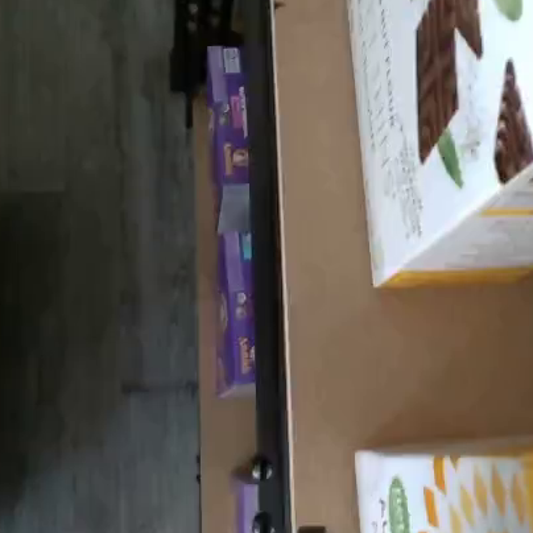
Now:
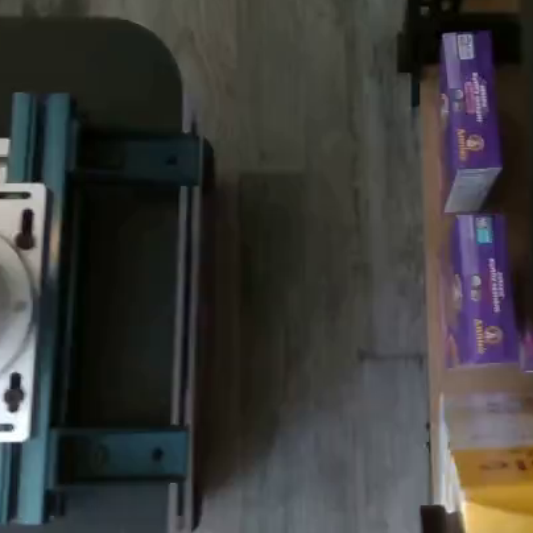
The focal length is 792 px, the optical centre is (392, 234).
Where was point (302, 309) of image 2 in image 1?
[59, 341]
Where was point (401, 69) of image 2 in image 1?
[174, 87]
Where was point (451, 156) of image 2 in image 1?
[218, 171]
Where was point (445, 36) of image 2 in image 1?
[210, 49]
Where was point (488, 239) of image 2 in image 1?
[250, 255]
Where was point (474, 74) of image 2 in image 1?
[240, 88]
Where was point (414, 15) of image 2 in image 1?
[182, 29]
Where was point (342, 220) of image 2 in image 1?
[107, 244]
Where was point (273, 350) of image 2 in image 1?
[23, 387]
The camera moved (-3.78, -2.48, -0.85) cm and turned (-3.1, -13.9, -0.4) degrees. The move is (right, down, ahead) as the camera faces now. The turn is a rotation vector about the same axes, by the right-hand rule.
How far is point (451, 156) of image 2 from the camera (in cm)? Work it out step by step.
In image 1: (218, 171)
Lens distortion: small
Without the rotation = (218, 171) rotated by (3.1, 13.9, 0.4) degrees = (413, 129)
Disparity in x = 413 − 451 = -38 px
Pixels from centre = 413 − 392 = 21 px
Depth = (focal length × move right − pixels from centre × move ahead) ÷ disparity = (792 × (-3.78) − 21 × (-0.85)) ÷ (-38) = (-2993.76 − (-17.85)) ÷ (-38) = -2975.91 ÷ (-38) = 78.3 cm
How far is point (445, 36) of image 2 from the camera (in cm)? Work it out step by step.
In image 1: (210, 49)
Lens distortion: small
Without the rotation = (210, 49) rotated by (3.1, 13.9, 0.4) degrees = (406, 8)
Disparity in x = 406 − 445 = -39 px
Pixels from centre = 406 − 392 = 14 px
Depth = (focal length × move right − pixels from centre × move ahead) ÷ disparity = (792 × (-3.78) − 14 × (-0.85)) ÷ (-39) = (-2993.76 − (-11.9)) ÷ (-39) = -2981.86 ÷ (-39) = 76.5 cm
